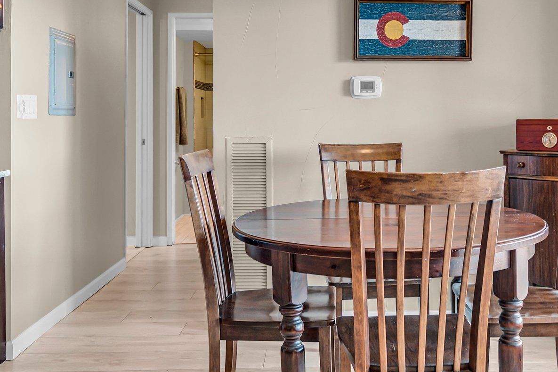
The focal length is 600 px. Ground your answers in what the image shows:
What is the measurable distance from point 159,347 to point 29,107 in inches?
53.3

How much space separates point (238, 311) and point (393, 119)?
5.32 ft

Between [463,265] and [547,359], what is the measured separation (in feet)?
5.20

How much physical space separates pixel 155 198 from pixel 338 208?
3435 millimetres

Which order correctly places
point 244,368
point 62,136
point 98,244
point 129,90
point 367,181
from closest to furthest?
point 367,181 < point 244,368 < point 62,136 < point 98,244 < point 129,90

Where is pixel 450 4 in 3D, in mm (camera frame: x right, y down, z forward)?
(942, -992, 3185)

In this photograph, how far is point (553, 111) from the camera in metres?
3.24

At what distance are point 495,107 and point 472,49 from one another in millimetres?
345

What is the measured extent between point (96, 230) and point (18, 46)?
1.54m

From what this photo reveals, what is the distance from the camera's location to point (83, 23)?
12.4 ft

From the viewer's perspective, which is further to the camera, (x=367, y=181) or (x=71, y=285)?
(x=71, y=285)

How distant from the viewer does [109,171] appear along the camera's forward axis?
440 cm

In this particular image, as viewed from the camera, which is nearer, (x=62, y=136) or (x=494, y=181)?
(x=494, y=181)

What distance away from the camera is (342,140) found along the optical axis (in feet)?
10.9

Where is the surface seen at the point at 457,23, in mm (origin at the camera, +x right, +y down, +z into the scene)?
(980, -891, 3197)

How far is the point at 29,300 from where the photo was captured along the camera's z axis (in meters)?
3.18

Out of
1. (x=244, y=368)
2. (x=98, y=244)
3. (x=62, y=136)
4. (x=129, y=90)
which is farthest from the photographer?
(x=129, y=90)

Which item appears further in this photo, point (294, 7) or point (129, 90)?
point (129, 90)

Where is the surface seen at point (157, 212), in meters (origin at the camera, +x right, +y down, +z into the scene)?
(-1.08, 0.23, 5.56)

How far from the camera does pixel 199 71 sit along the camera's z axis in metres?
7.96

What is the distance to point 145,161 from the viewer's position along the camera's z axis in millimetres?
5356

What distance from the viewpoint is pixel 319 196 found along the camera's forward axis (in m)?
3.35

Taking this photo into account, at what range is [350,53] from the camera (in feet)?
10.7
